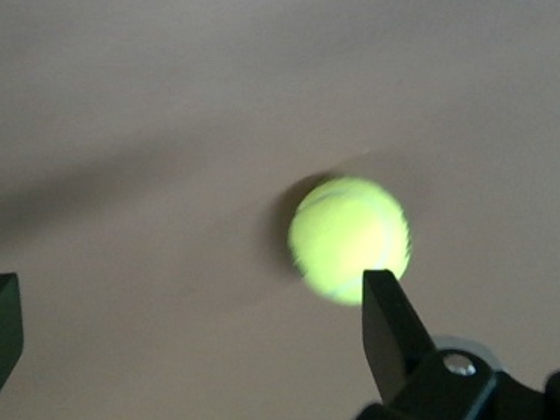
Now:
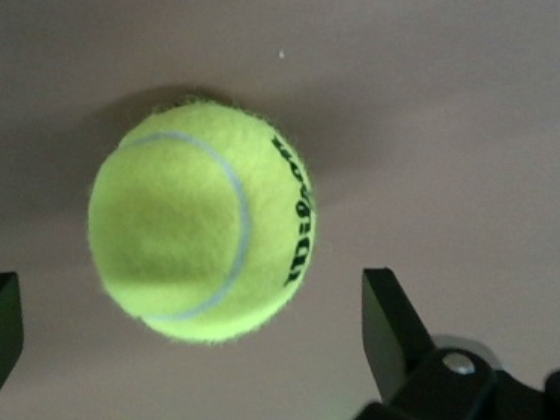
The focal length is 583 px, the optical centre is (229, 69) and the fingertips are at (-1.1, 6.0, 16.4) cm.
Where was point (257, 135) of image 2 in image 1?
[380, 190]
